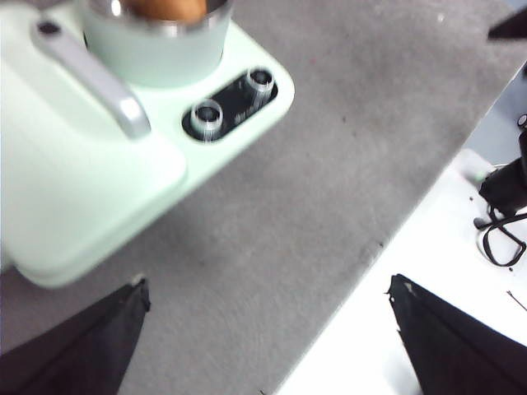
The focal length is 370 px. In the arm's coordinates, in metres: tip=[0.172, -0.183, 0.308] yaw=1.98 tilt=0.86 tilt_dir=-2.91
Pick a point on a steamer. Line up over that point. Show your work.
Steamer: at (157, 40)
Where the gripper would land: (214, 359)
Offset right in the picture ≈ -0.077 m
Offset up in the picture ≈ 0.256 m
Picture right, in the arm's axes = (cos(yaw), sin(yaw)) = (cos(1.98), sin(1.98)) = (-0.398, 0.917)
Picture up, in the arm's axes = (-sin(yaw), cos(yaw)) = (-0.917, -0.398)
Move = offset right × picture right + offset up × picture up = -0.077 × (-0.398, 0.917) + 0.256 × (-0.917, -0.398) = (-0.204, -0.172) m
New position = tip + move = (0.172, -0.183) + (-0.204, -0.172) = (-0.032, -0.355) m
Distance to move = √((-0.204)² + (-0.172)²) = 0.267 m
Lined up before the move (within 0.02 m)? 0.267 ≥ 0.02, so no
